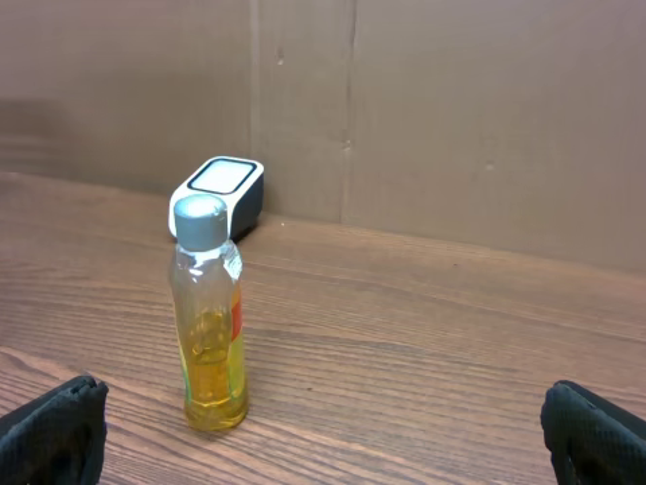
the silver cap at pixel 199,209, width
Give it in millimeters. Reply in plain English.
Maybe 30 mm.
